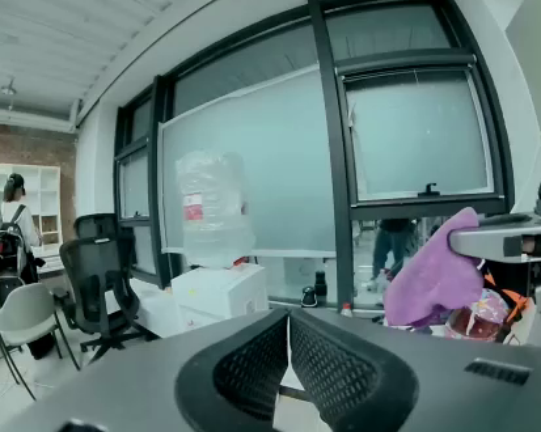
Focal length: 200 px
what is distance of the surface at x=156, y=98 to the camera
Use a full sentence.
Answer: The z-distance from the camera to the surface at x=156, y=98 is 172 centimetres.
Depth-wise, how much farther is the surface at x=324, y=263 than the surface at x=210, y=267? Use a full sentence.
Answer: The offset in depth of the surface at x=324, y=263 relative to the surface at x=210, y=267 is 53 centimetres.
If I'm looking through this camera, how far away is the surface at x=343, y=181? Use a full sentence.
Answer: The camera depth at the surface at x=343, y=181 is 99 centimetres.
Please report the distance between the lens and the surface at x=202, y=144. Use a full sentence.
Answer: Seen from the camera, the surface at x=202, y=144 lies at a depth of 156 centimetres.
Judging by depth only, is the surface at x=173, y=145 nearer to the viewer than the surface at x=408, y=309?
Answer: No.
